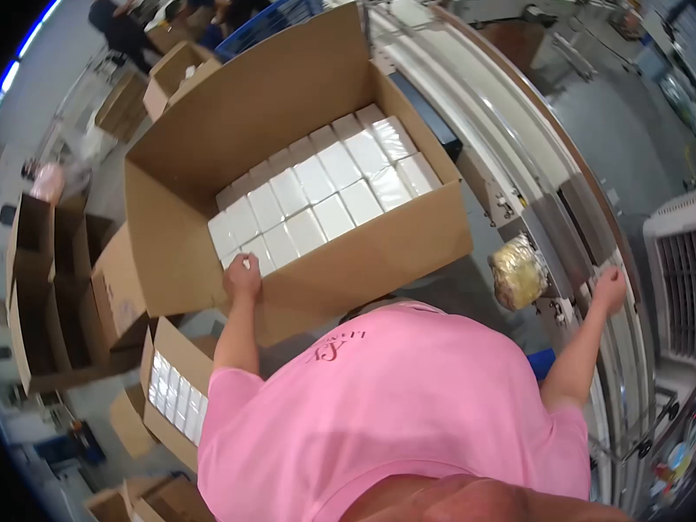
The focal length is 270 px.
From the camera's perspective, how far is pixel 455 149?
1.806 feet

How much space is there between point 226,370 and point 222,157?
53.1 cm

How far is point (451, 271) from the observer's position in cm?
105.3

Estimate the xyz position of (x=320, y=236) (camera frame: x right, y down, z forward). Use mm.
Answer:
(-63, -56, 617)

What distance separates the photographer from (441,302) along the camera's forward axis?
42.06 inches

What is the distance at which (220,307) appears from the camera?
1.927 ft

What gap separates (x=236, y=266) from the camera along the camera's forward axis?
1.670ft

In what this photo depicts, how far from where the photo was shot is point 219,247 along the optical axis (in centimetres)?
66.8

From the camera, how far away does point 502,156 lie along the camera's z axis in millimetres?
471

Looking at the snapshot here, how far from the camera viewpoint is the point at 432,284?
1.096m

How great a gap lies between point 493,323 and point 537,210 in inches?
29.32

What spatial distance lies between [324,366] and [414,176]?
1.636 ft

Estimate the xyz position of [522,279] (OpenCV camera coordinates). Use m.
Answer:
(0.338, 0.037, 0.441)

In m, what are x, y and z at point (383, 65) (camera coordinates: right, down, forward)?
(0.087, -0.550, 0.603)

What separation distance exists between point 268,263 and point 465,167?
1.726 ft

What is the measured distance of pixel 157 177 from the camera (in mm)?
537
